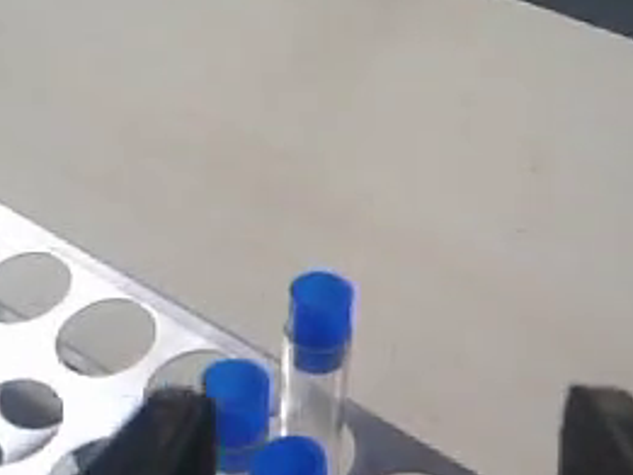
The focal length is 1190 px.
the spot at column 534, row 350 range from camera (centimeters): 36
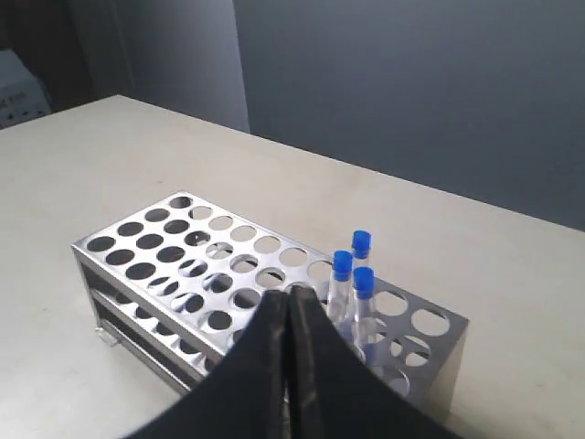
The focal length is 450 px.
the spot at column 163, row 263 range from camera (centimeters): 33
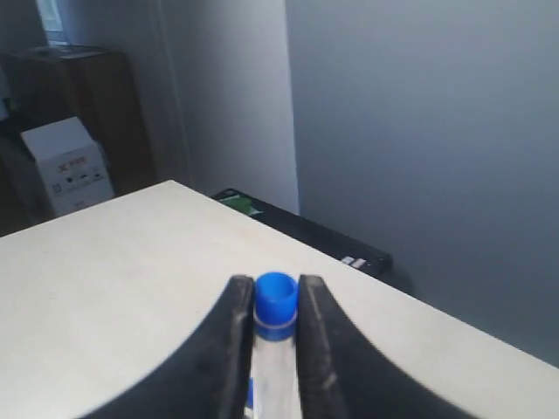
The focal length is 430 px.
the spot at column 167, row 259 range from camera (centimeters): 63
